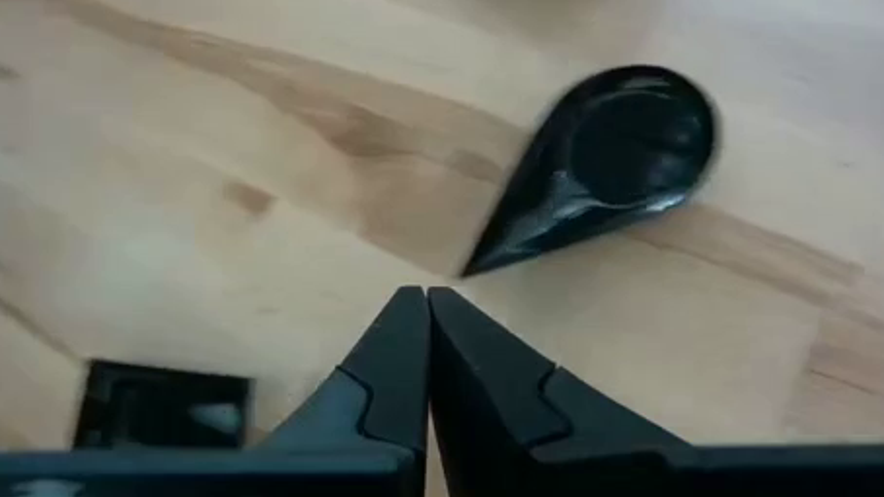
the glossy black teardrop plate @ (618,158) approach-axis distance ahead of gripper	3.6 inches
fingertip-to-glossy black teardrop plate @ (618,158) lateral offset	right 2.5 inches
